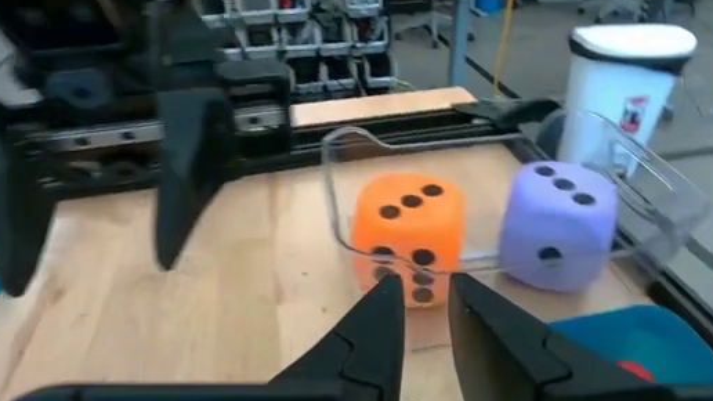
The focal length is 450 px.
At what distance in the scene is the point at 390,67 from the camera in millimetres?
2159

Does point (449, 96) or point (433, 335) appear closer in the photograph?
point (433, 335)

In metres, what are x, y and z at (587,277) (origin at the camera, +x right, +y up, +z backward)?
(0.186, -0.062, -0.345)

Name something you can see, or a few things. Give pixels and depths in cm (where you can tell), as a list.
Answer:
- clear bin [655, 183]
- orange die [408, 228]: 30.8 cm

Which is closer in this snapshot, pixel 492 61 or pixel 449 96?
pixel 449 96

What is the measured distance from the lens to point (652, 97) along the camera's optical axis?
5.607ft

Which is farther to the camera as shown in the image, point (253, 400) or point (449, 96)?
point (449, 96)

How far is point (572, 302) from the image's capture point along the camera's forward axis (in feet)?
1.152

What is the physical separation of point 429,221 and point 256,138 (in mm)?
132

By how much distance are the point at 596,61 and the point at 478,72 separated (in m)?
1.480

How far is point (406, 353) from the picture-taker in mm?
322

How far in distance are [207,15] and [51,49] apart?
1.913 meters

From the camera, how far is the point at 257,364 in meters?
0.322

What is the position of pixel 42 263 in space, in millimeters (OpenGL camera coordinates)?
(-291, -59, -424)

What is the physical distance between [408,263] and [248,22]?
6.204 feet

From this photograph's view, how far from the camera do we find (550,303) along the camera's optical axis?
351 mm

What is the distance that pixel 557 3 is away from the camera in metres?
4.526

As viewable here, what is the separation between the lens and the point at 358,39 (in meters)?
2.065
